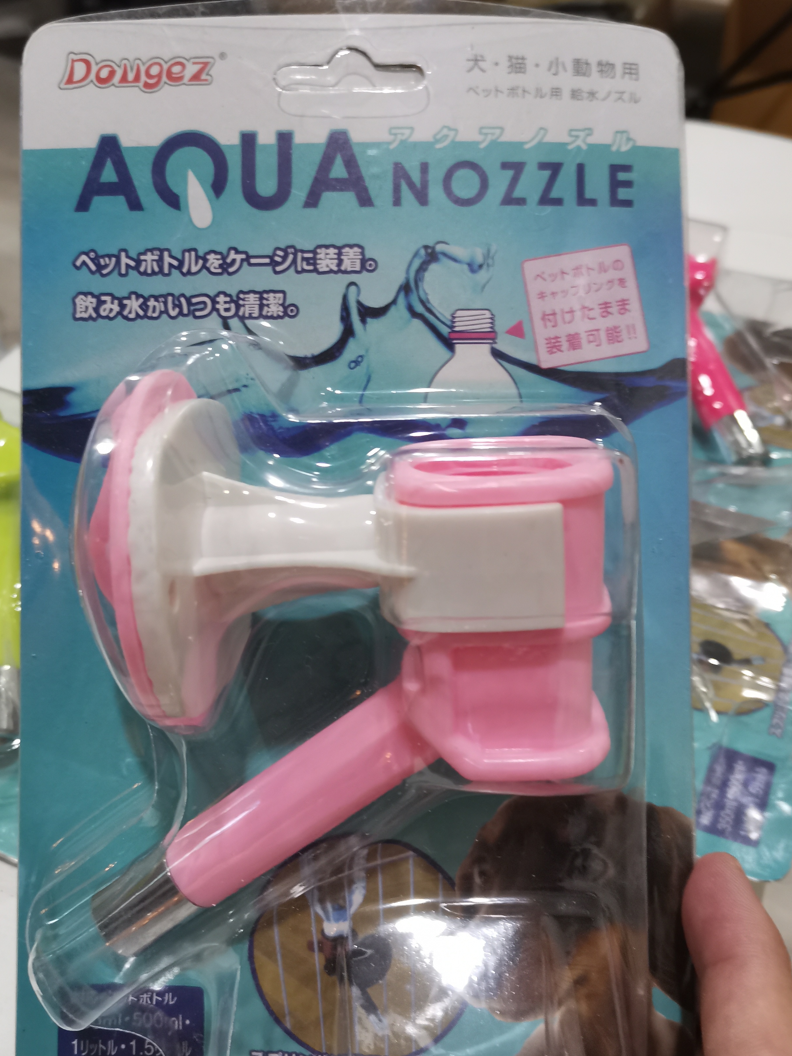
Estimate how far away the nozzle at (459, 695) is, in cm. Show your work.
Endpoints: (149, 373), (146, 945)
True size ~ 10.2 cm
Size in the image = sqrt((149 - 146)**2 + (945 - 373)**2) = 572 px
Focal length ~ 990 px
Depth = focal length * true size / size in the image = 990 * 10.2 / 572 = 17.7 cm
